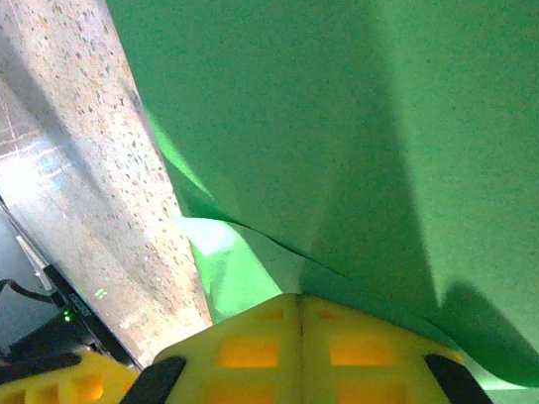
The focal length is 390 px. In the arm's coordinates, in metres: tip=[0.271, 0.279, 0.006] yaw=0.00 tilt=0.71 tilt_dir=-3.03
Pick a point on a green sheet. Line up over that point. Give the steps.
Green sheet: at (383, 101)
Spot straight below the gripper: (307, 311)
Offset right in the picture: about 0.016 m
Offset up in the picture: about 0.058 m
Picture right, in the arm's axes = (cos(yaw), sin(yaw)) = (cos(0.00), sin(0.00)) = (1.000, 0.000)
Picture up, in the arm's axes = (-sin(yaw), cos(yaw)) = (0.000, 1.000)
Move = offset right * picture right + offset up * picture up = 0.016 * (1.000, 0.000) + 0.058 * (0.000, 1.000) = (0.016, 0.058) m
Target = tip + move = (0.271, 0.279) + (0.016, 0.058) = (0.287, 0.337) m
Length of the move = sqrt(0.016^2 + 0.058^2) = 0.060 m
Already lined up (within 0.02 m)? 0.060 >= 0.02, so no
